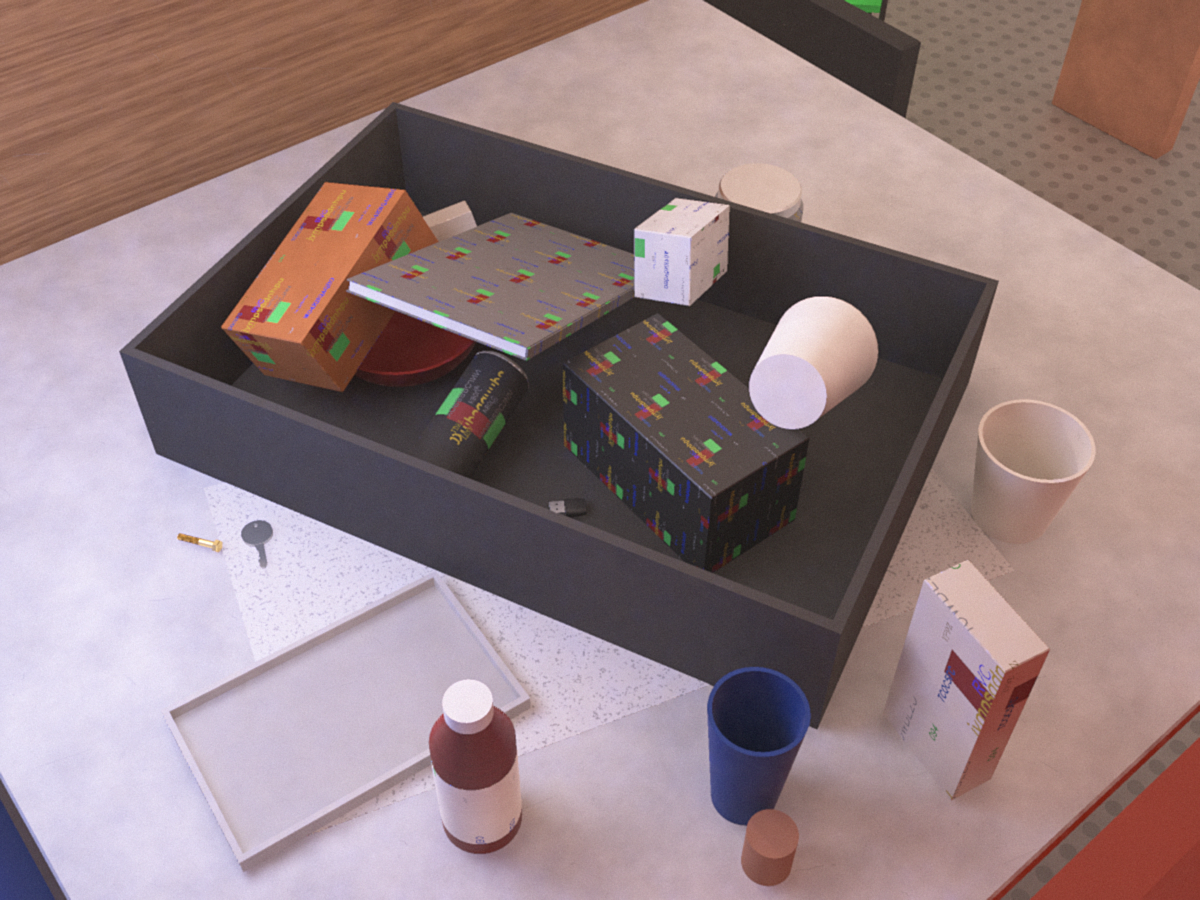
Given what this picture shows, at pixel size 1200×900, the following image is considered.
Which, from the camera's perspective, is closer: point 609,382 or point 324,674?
point 324,674

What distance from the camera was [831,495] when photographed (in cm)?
108.6

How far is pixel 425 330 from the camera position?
121.6 centimetres

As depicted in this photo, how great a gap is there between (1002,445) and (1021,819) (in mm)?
311

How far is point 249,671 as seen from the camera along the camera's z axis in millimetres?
954

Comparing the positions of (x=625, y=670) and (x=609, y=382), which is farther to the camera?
(x=609, y=382)

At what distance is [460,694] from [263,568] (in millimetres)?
311

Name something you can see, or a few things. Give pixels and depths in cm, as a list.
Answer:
- book (505, 284): 107.4 cm
- bolt (201, 542): 104.3 cm

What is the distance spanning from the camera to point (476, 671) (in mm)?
967

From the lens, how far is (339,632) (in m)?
0.99

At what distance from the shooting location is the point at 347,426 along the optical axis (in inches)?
44.77

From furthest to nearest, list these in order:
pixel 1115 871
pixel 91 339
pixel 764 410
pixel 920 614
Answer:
pixel 91 339, pixel 764 410, pixel 920 614, pixel 1115 871

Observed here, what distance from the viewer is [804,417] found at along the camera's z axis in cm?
99.0

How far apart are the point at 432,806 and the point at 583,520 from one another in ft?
0.90

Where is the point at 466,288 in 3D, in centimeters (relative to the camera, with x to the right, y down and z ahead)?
(-10.8, -13.1, 105.4)

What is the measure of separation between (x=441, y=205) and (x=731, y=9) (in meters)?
1.07

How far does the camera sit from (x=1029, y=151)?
2601 millimetres

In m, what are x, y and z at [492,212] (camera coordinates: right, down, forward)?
(-0.107, -0.237, 1.302)
